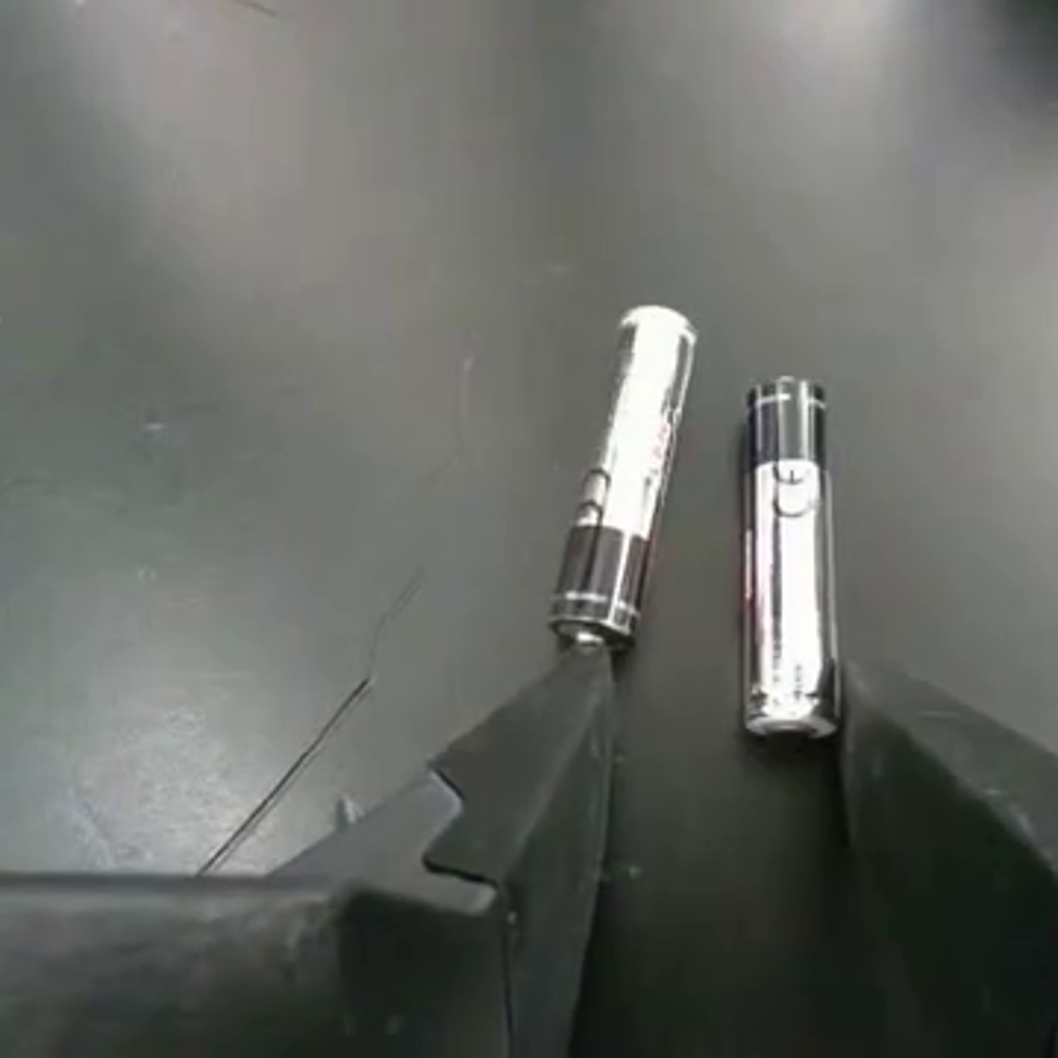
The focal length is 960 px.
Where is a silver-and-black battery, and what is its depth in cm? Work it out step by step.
Position in the image: (624, 483)
Opposite edges: (590, 469), (665, 488)
Span in the image = sqrt((665 - 590)**2 + (488 - 469)**2) = 77 px
True span ~ 1.0 cm
Distance from the camera = focal length * true span / span in the image = 960 * 1.0 / 77 = 12.5 cm
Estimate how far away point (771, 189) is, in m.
0.155
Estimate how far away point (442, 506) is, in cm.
13.0
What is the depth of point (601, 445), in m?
0.128
